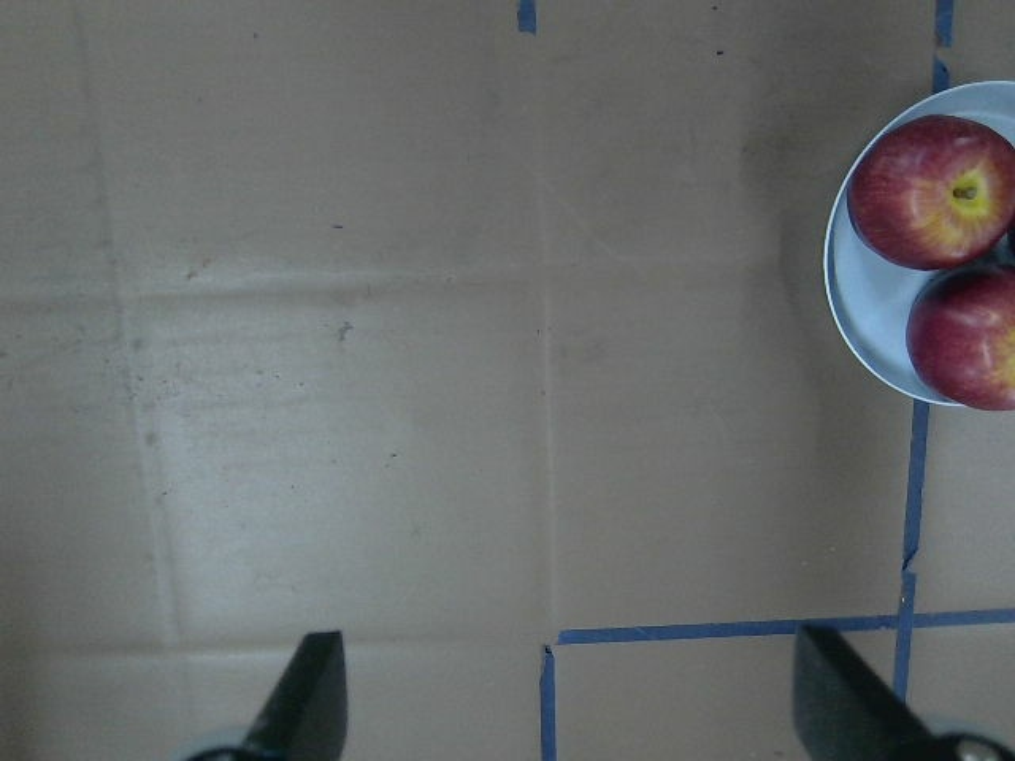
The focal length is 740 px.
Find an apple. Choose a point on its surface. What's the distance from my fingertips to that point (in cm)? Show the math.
Where the fingertips would meet: at (565, 647), depth: about 16.0 cm
Apple: at (931, 189), depth: about 36.3 cm
Forward = object depth - fingertip depth = 36.3 - 16.0 = 20.3 cm
Right of the fingertips: about 19.7 cm
Down from the fingertips: about -15.4 cm
Straight-line distance = sqrt(forward^2 + right^2 + down^2) = sqrt(20.3^2 + 19.7^2 + (-15.4)^2) = 32.2 cm
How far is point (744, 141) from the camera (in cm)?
42.5
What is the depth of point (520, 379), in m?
0.45
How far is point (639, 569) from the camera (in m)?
0.47
